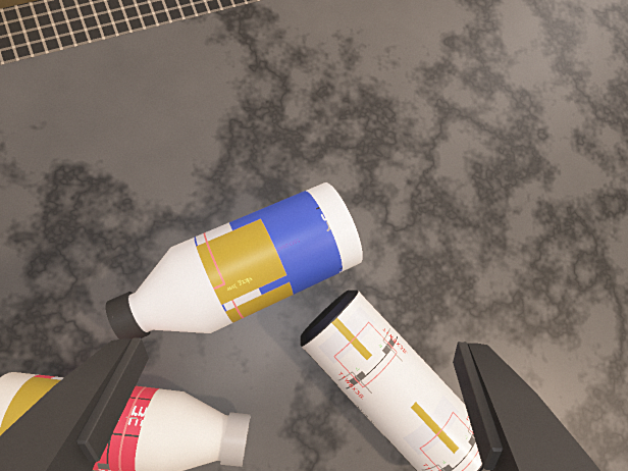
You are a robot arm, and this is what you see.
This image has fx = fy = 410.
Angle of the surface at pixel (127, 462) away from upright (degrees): 58
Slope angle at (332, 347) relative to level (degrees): 30
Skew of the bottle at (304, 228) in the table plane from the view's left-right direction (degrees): 25
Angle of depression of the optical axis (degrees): 78
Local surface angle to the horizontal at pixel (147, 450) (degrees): 10
